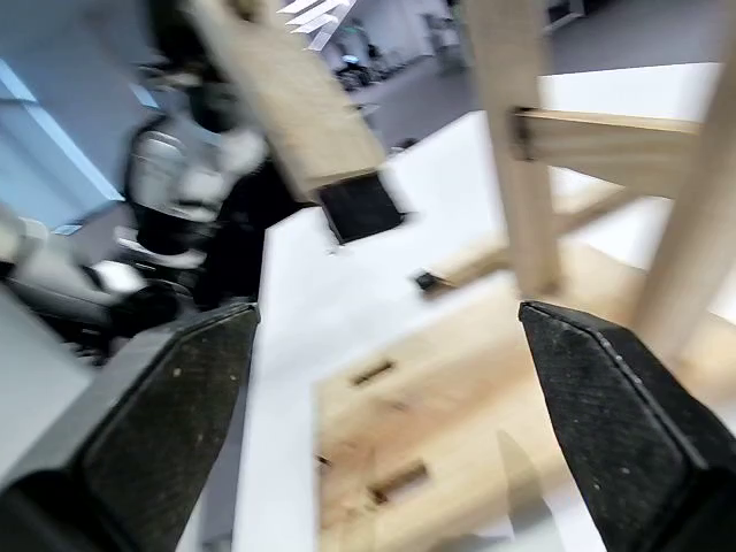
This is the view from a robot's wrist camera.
The distance from the camera to pixel <600, 339> is 66 millimetres.
In the depth comparison of pixel <681, 299> and pixel <138, 202>, the closer one is pixel <681, 299>.
In this image, the depth of pixel <66, 266> is roughly 336 millimetres.
The distance between the lens and pixel <541, 239> is 238 millimetres.
Relative to the camera, pixel <424, 315> sits at a depth of 323 millimetres.
